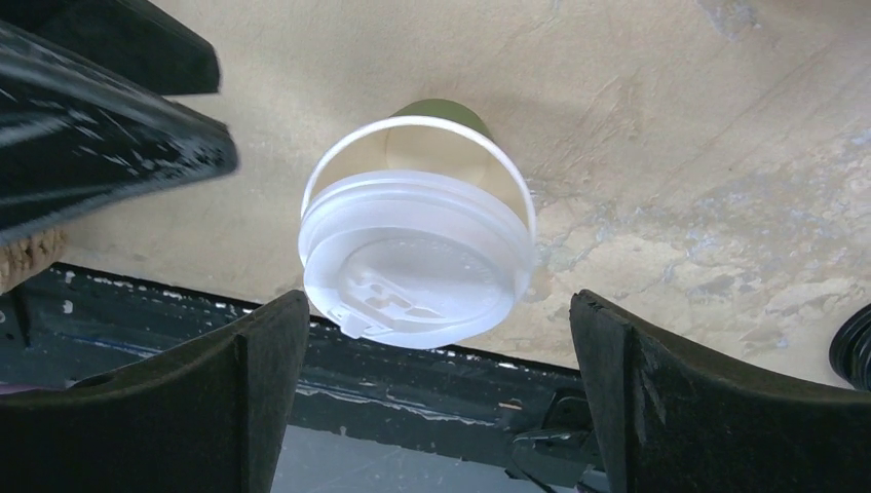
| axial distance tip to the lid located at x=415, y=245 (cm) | 1.0 |
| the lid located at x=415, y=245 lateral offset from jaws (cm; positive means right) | -0.7 |
